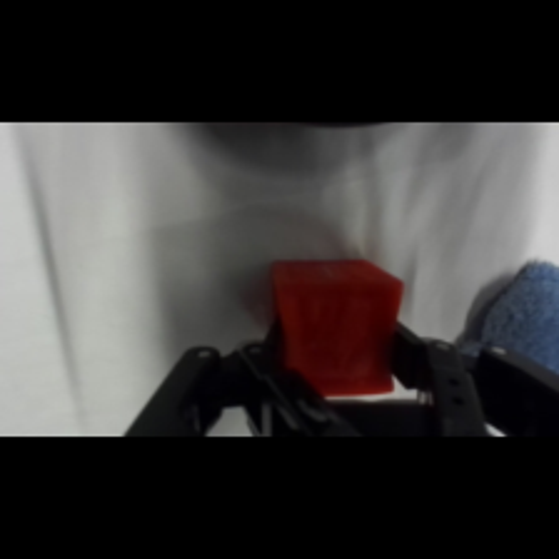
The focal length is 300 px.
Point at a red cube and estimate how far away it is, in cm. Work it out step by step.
Position in the image: (338, 318)
Edge pixels: (283, 329), (393, 329)
Span in the image = 393 - 283 = 110 px
Real span ≈ 4.8 cm
Depth = focal length · real span / span in the image = 300 · 4.8 / 110 = 13.1 cm
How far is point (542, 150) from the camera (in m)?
0.172
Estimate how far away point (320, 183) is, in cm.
16.6
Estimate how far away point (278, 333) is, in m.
0.134
